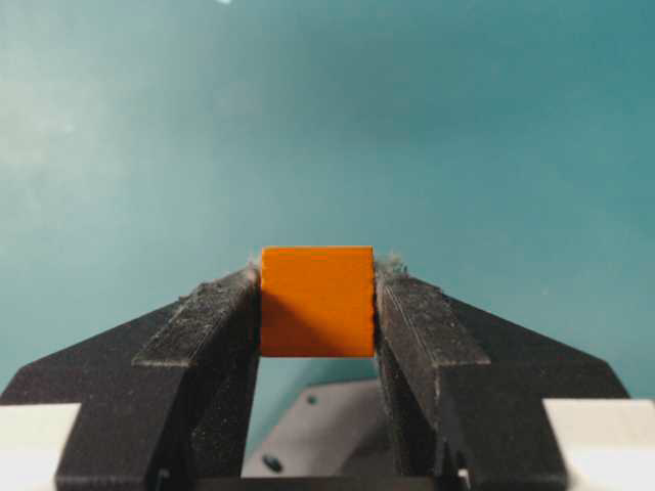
Does a 4.9 centimetres opening suffice to grasp the block near x=315, y=299 across its width? -> Yes
Give me the depth of the block near x=315, y=299. Round it. Tell me briefly. -> Roughly 14 centimetres from the viewpoint.
